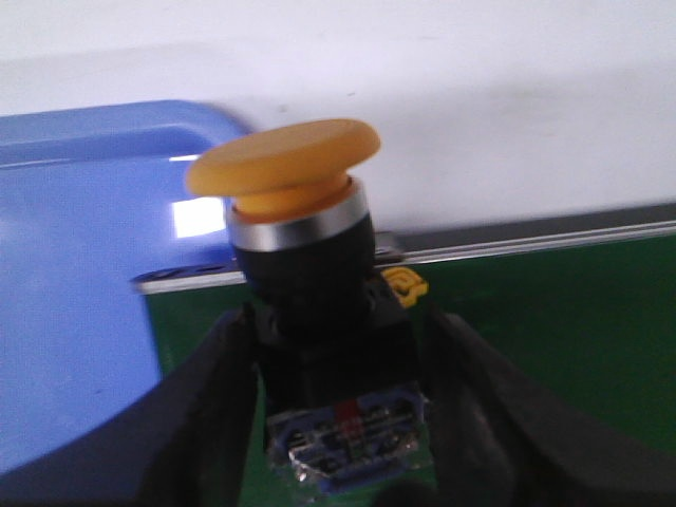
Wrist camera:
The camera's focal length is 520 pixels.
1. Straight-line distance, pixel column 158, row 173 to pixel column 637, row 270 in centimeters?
22.7
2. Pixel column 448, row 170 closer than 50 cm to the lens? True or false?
True.
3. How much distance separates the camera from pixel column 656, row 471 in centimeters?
6.3
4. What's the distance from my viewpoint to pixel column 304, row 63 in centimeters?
26.2
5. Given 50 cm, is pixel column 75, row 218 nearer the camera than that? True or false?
True.
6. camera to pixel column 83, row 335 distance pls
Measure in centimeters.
28.6
